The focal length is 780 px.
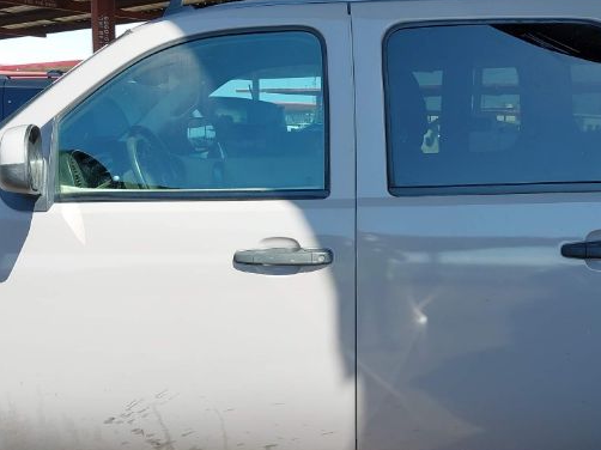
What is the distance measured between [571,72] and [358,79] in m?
0.75

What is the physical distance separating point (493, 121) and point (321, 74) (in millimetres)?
624

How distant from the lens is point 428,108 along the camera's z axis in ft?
9.01

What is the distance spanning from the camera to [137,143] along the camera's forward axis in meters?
2.83

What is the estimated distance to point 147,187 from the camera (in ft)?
9.08

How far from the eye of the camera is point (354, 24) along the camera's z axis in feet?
9.21

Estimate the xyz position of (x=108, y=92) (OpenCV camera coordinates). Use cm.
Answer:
(-67, -46, 281)

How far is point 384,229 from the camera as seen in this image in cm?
261

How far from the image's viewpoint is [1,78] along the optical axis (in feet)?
24.7

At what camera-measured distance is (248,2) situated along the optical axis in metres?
2.99

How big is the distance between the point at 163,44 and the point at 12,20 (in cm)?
3036

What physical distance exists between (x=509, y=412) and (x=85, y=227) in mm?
1581

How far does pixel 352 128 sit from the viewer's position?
2693 millimetres

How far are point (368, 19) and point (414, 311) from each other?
1.05m

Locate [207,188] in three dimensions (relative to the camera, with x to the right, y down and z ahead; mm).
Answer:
(-319, -124, 2748)

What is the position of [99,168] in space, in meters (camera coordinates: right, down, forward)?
(-0.70, -0.20, 2.80)

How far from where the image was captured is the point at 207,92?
9.38 ft

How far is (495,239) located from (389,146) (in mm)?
483
